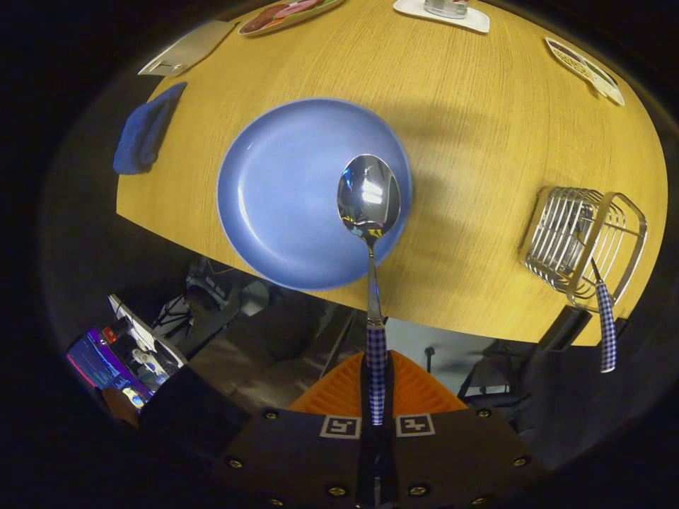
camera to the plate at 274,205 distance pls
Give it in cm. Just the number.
24.0
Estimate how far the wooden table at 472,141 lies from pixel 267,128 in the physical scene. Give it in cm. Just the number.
20.7
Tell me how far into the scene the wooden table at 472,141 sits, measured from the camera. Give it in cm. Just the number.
17.0
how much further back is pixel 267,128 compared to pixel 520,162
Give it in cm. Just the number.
4.2
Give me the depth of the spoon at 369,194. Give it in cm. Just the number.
16.4
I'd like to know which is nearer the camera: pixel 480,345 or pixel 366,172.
pixel 366,172
